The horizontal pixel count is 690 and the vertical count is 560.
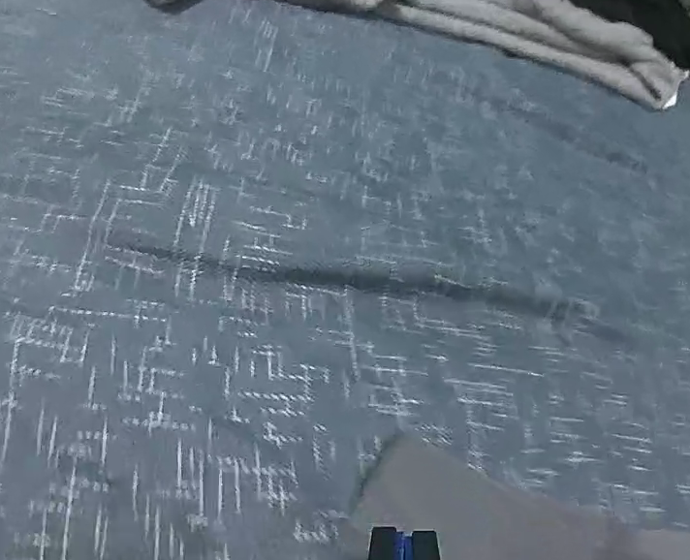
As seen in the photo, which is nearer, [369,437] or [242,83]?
[369,437]

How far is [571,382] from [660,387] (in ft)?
0.189

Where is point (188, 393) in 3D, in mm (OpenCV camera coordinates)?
(-44, 30, 160)

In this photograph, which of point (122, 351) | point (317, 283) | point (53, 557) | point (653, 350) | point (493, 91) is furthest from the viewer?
point (493, 91)

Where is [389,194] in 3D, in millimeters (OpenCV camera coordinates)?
(18, -37, 251)

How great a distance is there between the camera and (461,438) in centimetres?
18.2

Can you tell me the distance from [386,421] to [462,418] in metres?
0.028

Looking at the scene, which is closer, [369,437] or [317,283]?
[369,437]

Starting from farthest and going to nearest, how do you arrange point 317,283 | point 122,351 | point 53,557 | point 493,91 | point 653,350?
point 493,91 → point 653,350 → point 317,283 → point 122,351 → point 53,557

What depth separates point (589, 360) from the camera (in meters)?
0.230

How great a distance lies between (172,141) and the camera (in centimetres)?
22.7

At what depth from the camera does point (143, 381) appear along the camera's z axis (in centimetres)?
15.8

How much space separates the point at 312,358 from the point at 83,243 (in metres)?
0.084

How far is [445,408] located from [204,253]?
0.094 metres

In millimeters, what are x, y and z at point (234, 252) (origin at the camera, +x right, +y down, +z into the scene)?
(-37, -10, 200)

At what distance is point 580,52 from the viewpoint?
504 mm

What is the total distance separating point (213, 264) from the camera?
194 millimetres

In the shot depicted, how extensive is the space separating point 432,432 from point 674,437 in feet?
0.399

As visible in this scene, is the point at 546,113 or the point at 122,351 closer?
the point at 122,351

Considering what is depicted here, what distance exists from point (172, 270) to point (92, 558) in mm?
93

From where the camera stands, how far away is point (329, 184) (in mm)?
242

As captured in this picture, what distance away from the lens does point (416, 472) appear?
16.8cm

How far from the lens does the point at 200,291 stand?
18.5cm
